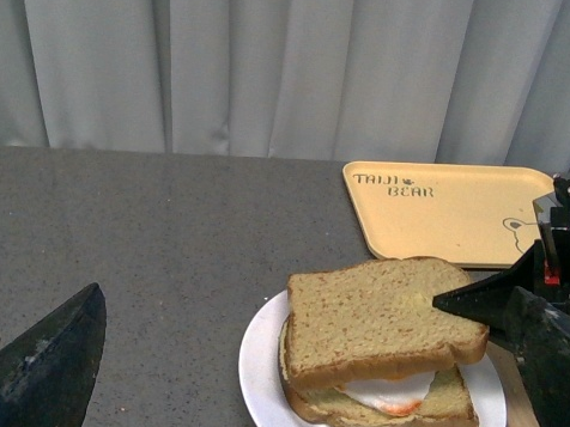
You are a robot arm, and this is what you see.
How far does pixel (x=46, y=404) lie from the point of view of this shot?
Answer:
It's roughly 2.9 in from the lens.
depth of pixel (x=544, y=16)
Answer:
Roughly 25.0 in from the viewpoint.
Find the distance between pixel (x=452, y=419) and the camera.
Answer:
Its depth is about 13.5 in.
Given pixel (x=344, y=65) and pixel (x=242, y=418), return the one closer to the camera.
Answer:
Pixel (x=242, y=418), by the look of it.
So how far is pixel (x=46, y=404) from pixel (x=544, y=16)?
Answer:
Around 28.9 in, point to point.
Report the depth value at pixel (x=103, y=237).
Answer:
The camera is 20.9 in from pixel (x=103, y=237).
More than 20 in between the camera and pixel (x=258, y=401)?
Answer:
no
